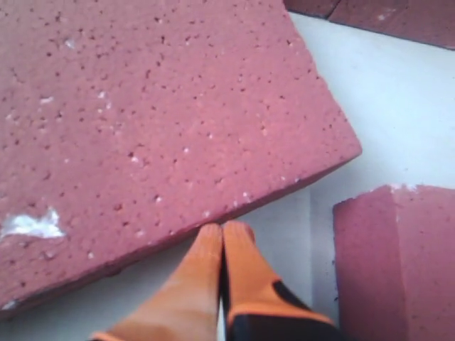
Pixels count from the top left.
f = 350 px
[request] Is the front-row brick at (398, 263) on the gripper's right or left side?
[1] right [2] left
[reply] 1
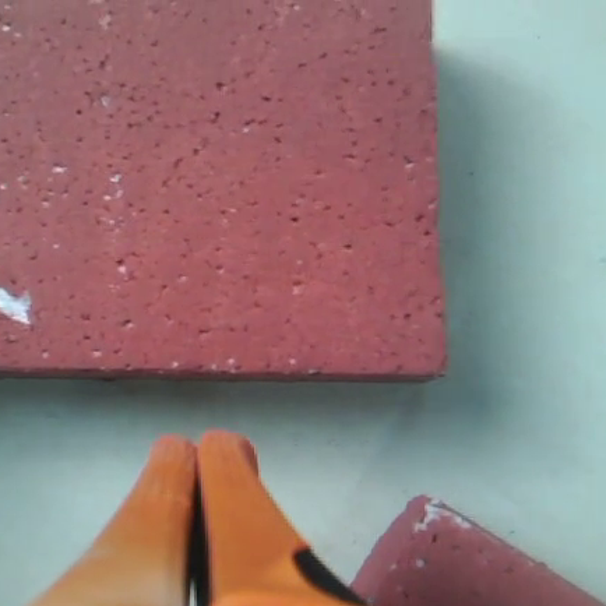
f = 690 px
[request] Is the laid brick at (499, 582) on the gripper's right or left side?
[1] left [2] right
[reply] 2
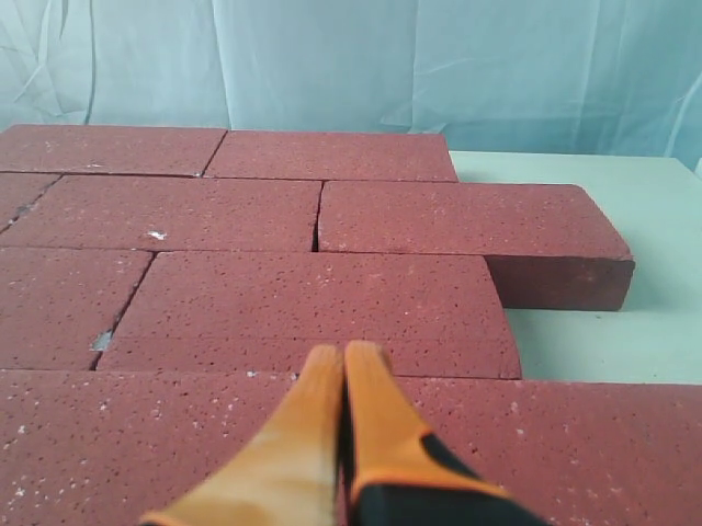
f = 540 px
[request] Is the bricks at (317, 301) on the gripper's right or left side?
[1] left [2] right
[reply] 1
